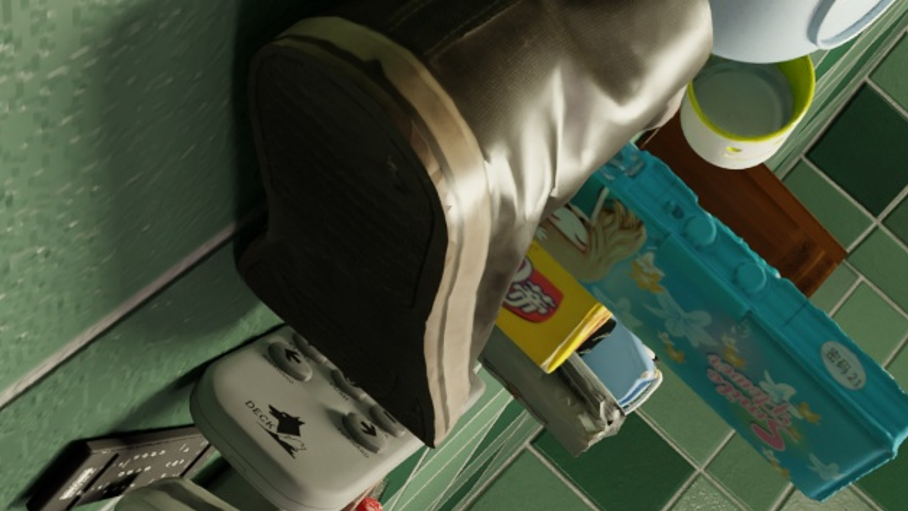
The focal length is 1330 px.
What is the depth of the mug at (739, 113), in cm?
90.3
